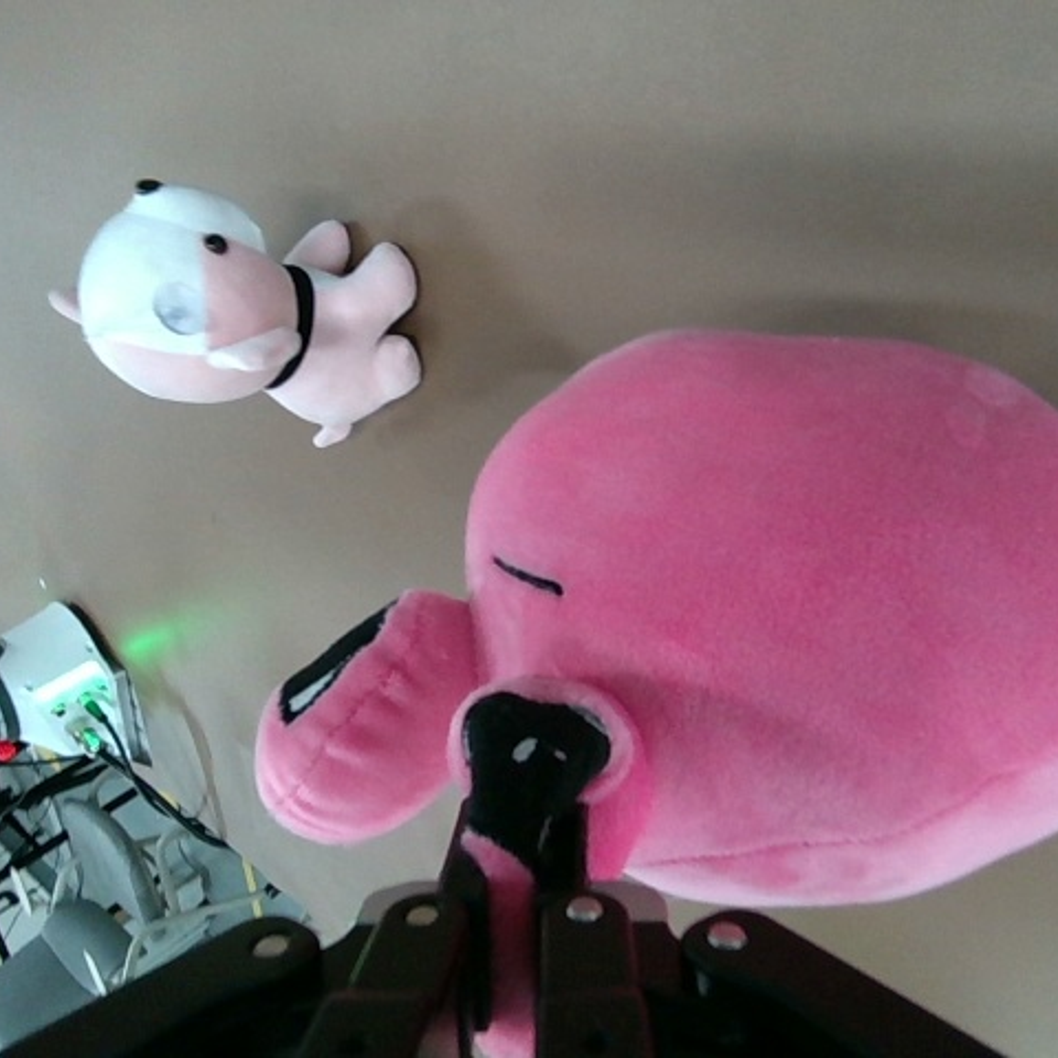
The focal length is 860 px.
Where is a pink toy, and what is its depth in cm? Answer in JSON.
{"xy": [181, 303], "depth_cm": 41.1}
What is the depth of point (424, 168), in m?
0.48
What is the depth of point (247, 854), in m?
1.06
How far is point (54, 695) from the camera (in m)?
1.04
